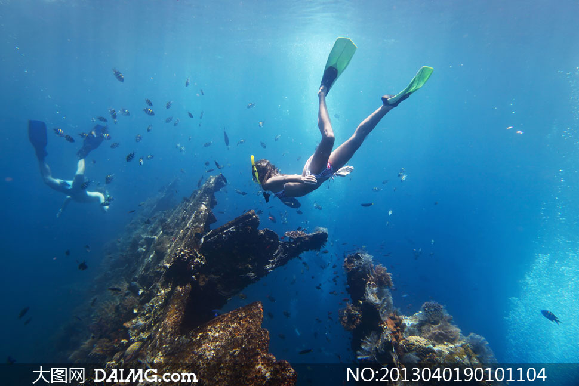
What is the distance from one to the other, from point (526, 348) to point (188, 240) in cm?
3765

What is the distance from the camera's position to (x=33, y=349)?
14461 mm

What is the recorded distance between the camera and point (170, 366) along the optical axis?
10.6 ft

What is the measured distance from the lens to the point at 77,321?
561 inches

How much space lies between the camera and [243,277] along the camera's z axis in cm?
595

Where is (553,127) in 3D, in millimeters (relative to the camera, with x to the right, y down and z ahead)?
(46232, -11519, 36594)

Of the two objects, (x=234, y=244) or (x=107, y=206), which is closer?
(x=234, y=244)

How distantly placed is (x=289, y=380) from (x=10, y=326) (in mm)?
29687

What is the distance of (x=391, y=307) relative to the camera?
6.86 m

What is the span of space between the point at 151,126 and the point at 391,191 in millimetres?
41449

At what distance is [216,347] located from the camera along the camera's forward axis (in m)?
3.36

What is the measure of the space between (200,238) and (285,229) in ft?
52.8

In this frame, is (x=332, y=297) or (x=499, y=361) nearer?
(x=332, y=297)

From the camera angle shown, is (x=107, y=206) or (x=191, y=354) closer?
(x=191, y=354)

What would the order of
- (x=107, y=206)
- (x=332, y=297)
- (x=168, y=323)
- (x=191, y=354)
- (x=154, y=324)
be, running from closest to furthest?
1. (x=191, y=354)
2. (x=168, y=323)
3. (x=154, y=324)
4. (x=107, y=206)
5. (x=332, y=297)

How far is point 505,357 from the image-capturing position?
2264cm

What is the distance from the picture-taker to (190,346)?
3.52m

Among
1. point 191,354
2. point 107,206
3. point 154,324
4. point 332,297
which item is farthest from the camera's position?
point 332,297

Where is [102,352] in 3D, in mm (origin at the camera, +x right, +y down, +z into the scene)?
(-6288, 5392, 7031)

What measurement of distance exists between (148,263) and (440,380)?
10.8 m

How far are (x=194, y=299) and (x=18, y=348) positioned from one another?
861 inches

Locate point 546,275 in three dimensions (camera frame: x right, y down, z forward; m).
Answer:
(37.57, 12.04, 30.50)

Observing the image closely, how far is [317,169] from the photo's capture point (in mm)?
5297
